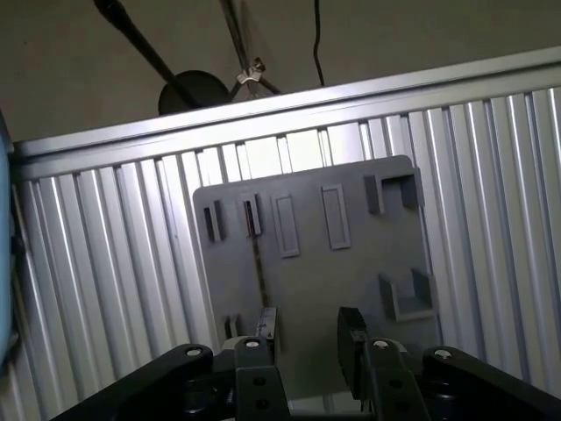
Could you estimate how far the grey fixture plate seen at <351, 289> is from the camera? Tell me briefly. Close to 0.327 m.
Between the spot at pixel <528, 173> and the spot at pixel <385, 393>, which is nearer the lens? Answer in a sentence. It's the spot at pixel <385, 393>.
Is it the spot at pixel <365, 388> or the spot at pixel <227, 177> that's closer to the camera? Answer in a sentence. That would be the spot at pixel <365, 388>.
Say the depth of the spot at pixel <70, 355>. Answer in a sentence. The depth is 0.336 m.
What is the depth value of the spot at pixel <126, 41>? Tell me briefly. 1.077 m.
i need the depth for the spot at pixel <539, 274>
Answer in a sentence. The spot at pixel <539, 274> sits about 0.334 m away.
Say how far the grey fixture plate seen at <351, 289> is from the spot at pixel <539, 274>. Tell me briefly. 0.186 m or so.
